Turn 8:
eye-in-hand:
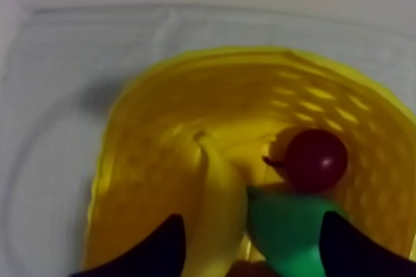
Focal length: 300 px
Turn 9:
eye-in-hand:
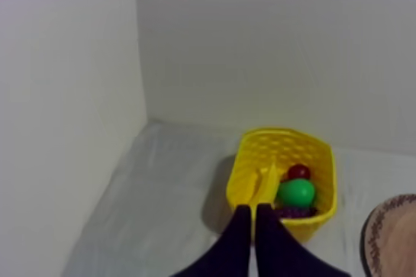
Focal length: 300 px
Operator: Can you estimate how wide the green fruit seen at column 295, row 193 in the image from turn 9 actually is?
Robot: about 7.6cm
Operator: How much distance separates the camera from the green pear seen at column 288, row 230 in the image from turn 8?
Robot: about 20.7cm
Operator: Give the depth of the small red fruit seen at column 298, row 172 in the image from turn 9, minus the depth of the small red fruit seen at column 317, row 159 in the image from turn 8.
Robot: 40.3cm
